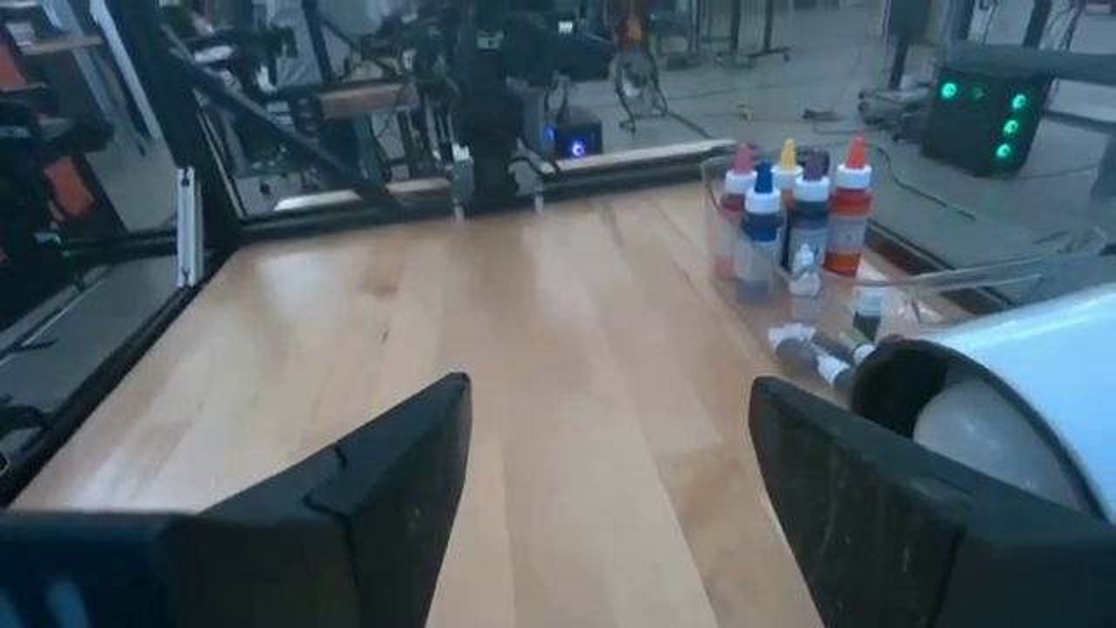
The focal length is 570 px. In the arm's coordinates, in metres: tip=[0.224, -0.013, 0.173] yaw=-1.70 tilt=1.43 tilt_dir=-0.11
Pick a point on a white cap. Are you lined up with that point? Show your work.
White cap: pixel (855, 177)
Going straight down, the gripper lands: below the picture
Gap right in the picture ≈ 0.226 m
Gap up in the picture ≈ 0.368 m
Picture right, in the arm's axes = (cos(yaw), sin(yaw)) = (cos(-1.70), sin(-1.70)) = (-0.129, -0.992)
Picture up, in the arm's axes = (-sin(yaw), cos(yaw)) = (0.992, -0.129)
Move = gap right * picture right + gap up * picture up = 0.226 * (-0.129, -0.992) + 0.368 * (0.992, -0.129) = (0.336, -0.272) m
Goal = tip + move = (0.224, -0.013) + (0.336, -0.272) = (0.560, -0.285) m
Distance to move = sqrt(0.336^2 + (-0.272)^2) = 0.432 m
Lined up (within 0.02 m)? 0.432 >= 0.02, so no
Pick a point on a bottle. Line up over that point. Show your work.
Bottle: pixel (761, 224)
Going straight down, the gripper lands: below the picture
Gap right in the picture ≈ 0.144 m
Gap up in the picture ≈ 0.344 m
Picture right, in the arm's axes = (cos(yaw), sin(yaw)) = (cos(-1.70), sin(-1.70)) = (-0.129, -0.992)
Picture up, in the arm's axes = (-sin(yaw), cos(yaw)) = (0.992, -0.129)
Move = gap right * picture right + gap up * picture up = 0.144 * (-0.129, -0.992) + 0.344 * (0.992, -0.129) = (0.323, -0.187) m
Goal = tip + move = (0.224, -0.013) + (0.323, -0.187) = (0.547, -0.200) m
Distance to move = sqrt(0.323^2 + (-0.187)^2) = 0.373 m
Already lined up (within 0.02 m)? 0.373 >= 0.02, so no
